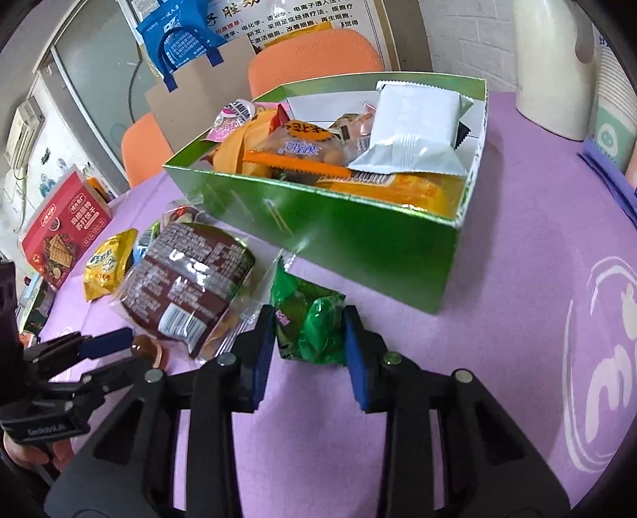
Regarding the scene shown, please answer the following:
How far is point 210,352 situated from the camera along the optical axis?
4.89 inches

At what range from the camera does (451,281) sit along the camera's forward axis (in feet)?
0.39

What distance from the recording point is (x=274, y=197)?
11.6 centimetres

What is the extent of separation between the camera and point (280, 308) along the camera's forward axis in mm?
108

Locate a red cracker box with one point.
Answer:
[64,231]

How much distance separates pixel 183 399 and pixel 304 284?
0.242 feet

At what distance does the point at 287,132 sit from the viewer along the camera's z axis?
0.517ft

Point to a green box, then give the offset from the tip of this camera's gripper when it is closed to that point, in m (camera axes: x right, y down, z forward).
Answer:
(358,235), offset (0.020, -0.043, -0.030)

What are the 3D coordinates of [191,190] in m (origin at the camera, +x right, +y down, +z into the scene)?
(-0.110, -0.057, 0.208)

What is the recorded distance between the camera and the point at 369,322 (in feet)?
0.40

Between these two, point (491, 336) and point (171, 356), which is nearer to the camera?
point (491, 336)

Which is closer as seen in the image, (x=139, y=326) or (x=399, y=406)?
(x=399, y=406)

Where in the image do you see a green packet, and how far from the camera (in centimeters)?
[311,323], 10.0 centimeters

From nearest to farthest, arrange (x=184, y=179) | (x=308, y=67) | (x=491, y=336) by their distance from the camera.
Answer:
(x=491, y=336) → (x=184, y=179) → (x=308, y=67)

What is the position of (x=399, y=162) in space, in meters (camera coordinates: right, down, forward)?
(0.052, -0.050, 0.126)

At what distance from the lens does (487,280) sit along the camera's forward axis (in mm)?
111

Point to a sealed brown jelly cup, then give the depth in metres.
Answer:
(145, 347), 0.141 metres

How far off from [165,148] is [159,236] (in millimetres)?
854

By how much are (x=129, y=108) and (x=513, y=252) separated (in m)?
1.45

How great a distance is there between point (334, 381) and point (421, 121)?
150mm

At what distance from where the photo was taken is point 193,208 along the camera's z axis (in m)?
0.20
